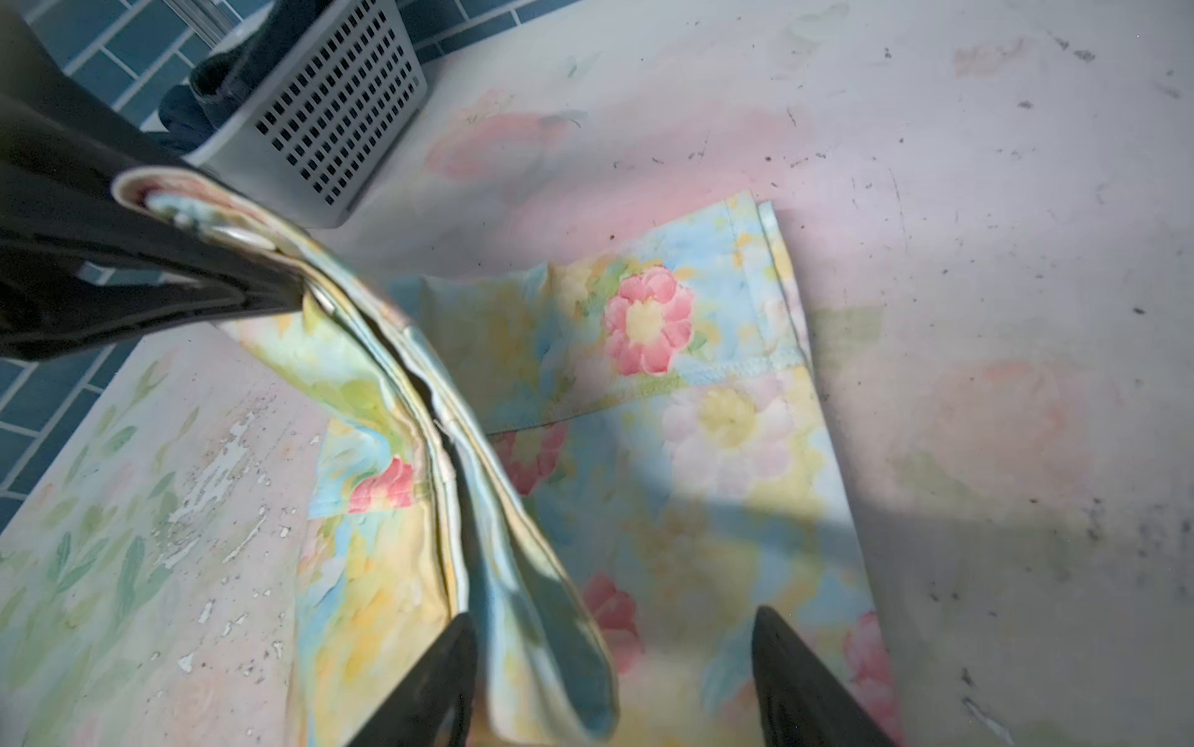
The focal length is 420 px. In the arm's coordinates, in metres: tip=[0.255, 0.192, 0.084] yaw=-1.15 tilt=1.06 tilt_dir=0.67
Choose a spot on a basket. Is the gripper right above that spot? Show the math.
Basket: pixel (300, 146)
Spot straight below the gripper: (681, 640)
Error right in the image: about -0.279 m
Error up in the image: about 0.352 m
Image right, in the arm's axes = (cos(yaw), sin(yaw)) = (cos(-1.15), sin(-1.15)) = (0.408, -0.913)
Image up, in the arm's axes = (-sin(yaw), cos(yaw)) = (0.913, 0.408)
Move = error right * image right + error up * image up = -0.279 * (0.408, -0.913) + 0.352 * (0.913, 0.408) = (0.208, 0.398) m
Goal = tip + move = (0.255, 0.192) + (0.208, 0.398) = (0.463, 0.590) m
Distance to move = sqrt(0.208^2 + 0.398^2) = 0.449 m
Lined up (within 0.02 m)? 0.449 >= 0.02, so no
